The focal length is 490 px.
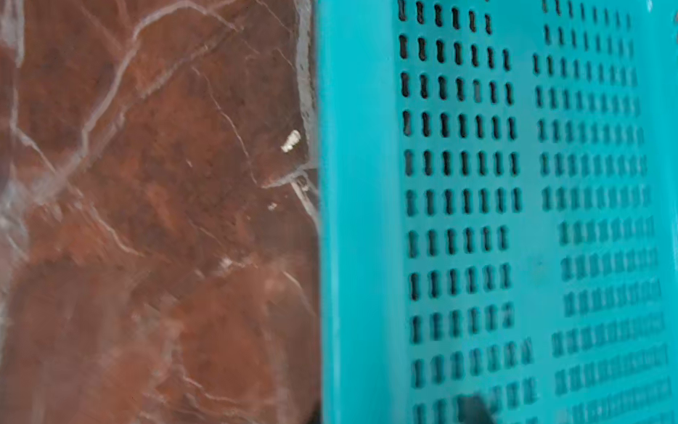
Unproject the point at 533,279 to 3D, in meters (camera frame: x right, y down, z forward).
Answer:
(0.088, 0.028, 0.216)

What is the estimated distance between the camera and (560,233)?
22.6 cm

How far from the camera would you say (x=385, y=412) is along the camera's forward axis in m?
0.077

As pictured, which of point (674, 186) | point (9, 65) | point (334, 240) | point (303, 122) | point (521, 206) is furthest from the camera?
point (674, 186)

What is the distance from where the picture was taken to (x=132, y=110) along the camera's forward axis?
0.166m

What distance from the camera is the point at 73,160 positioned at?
161 mm

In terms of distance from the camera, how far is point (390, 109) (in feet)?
0.257

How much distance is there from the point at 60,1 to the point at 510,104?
0.177 metres

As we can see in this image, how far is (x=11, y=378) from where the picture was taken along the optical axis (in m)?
0.156

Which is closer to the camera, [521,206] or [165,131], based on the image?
[165,131]

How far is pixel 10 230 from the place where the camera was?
0.512 feet

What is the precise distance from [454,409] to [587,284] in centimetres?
8.7

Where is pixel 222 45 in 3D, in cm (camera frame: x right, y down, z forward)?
(-4.1, -5.6, 17.6)

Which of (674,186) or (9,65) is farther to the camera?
(674,186)

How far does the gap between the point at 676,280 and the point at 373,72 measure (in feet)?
0.814

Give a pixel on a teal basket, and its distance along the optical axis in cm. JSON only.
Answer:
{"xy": [356, 167], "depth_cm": 7.7}

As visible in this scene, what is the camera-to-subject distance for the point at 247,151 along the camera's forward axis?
0.178m

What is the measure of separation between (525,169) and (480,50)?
55mm
